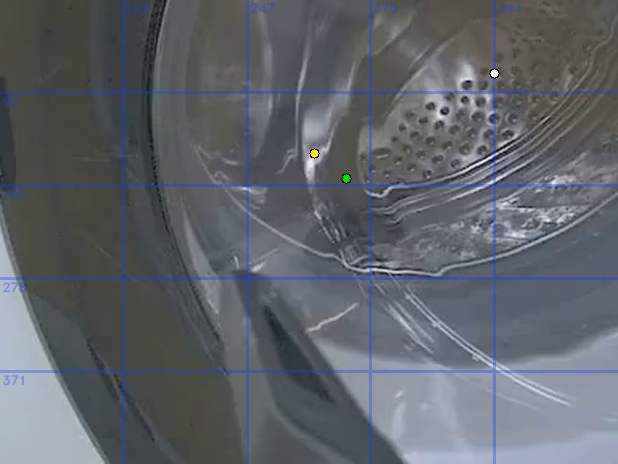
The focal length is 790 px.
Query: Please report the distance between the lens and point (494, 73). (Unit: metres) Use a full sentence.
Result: The range from the camera to point (494, 73) is 0.456 m.
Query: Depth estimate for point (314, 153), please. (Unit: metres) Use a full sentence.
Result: The estimated depth of point (314, 153) from the camera is 0.467 m.
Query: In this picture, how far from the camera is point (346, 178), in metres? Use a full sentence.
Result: Measured from the camera, point (346, 178) is 0.475 m away.
